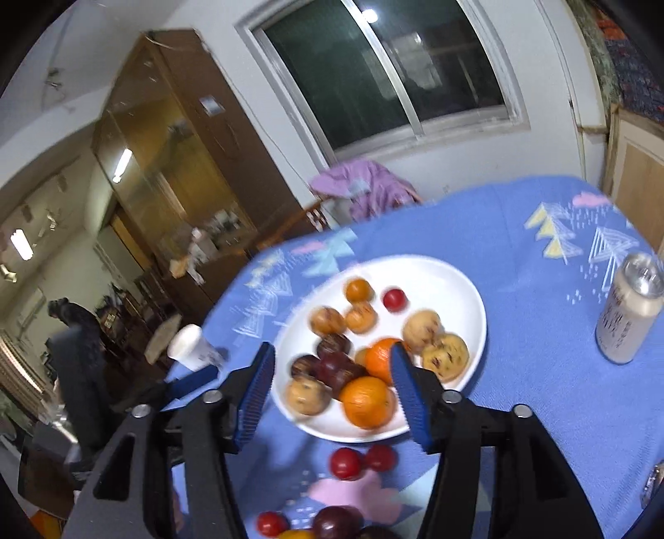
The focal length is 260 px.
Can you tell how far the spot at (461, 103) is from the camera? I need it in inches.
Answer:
That's 37in.
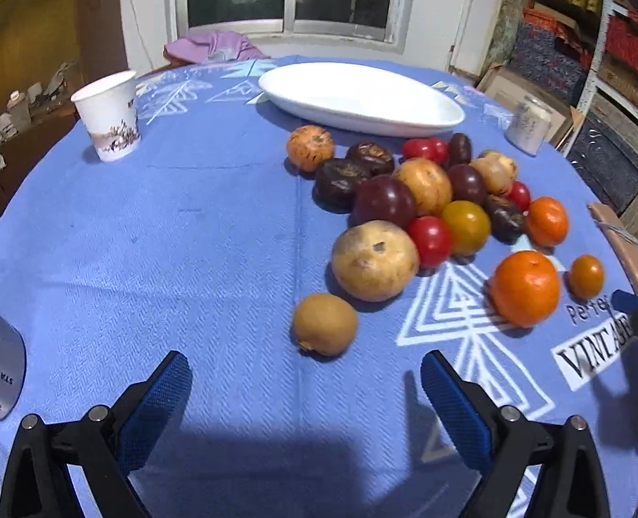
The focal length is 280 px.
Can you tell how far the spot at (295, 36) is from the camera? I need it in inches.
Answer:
That's 42in.
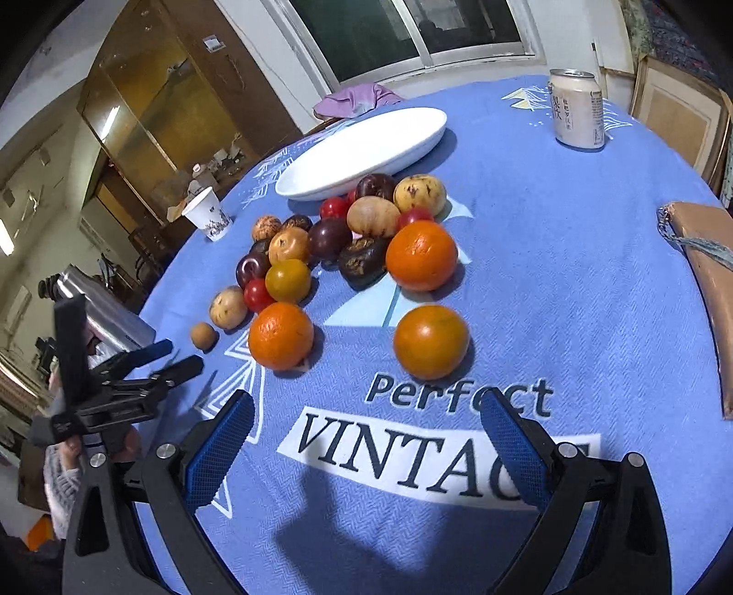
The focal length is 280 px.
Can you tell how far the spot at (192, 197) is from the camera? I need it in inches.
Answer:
That's 50in.
